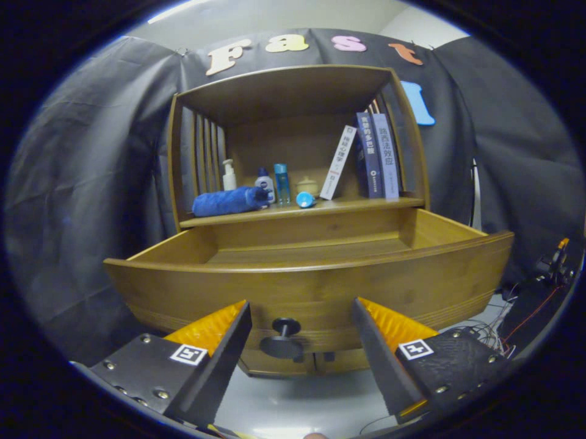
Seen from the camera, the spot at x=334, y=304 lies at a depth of 15 cm.
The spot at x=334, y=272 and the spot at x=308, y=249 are 35 cm apart.
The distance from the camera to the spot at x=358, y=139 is 50 cm.
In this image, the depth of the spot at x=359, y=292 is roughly 14 cm.
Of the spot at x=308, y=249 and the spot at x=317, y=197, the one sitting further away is the spot at x=317, y=197.
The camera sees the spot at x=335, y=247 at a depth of 47 cm.
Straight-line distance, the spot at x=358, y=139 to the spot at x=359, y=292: 50 cm.
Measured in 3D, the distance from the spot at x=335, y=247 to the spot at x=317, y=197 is 22 cm.
